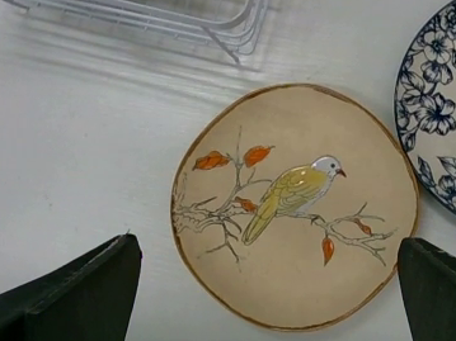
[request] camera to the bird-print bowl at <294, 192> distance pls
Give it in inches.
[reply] 16.6 in.
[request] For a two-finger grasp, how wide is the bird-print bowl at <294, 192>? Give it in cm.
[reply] 19.4 cm.
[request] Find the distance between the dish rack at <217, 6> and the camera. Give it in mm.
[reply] 468 mm.
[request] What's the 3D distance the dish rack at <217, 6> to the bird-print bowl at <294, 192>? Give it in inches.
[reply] 7.5 in.
